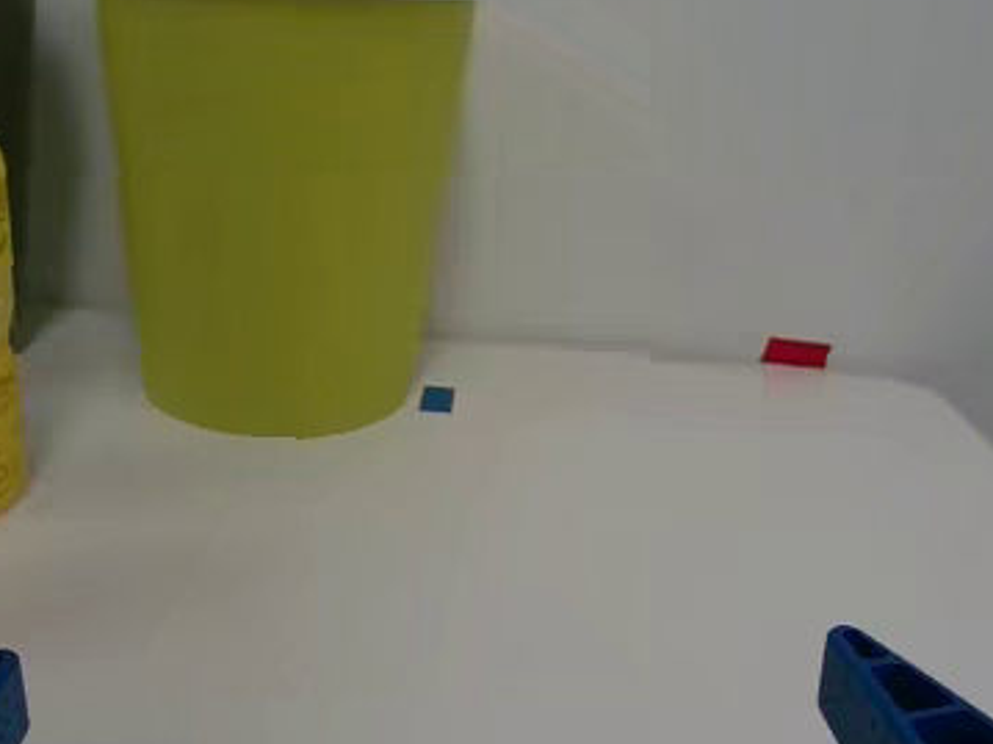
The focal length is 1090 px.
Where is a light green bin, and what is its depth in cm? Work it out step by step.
Position in the image: (277, 192)
Opposite edges: (123, 199), (435, 214)
Size in pixels = √((435 - 123)² + (214 - 199)²) = 312 px
Real size ≈ 16.2 cm
Distance from the camera = focal length × real size / size in pixels = 1090 × 16.2 / 312 = 56.6 cm
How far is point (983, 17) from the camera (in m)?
0.64
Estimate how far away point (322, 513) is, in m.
0.51
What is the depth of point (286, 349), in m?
0.56
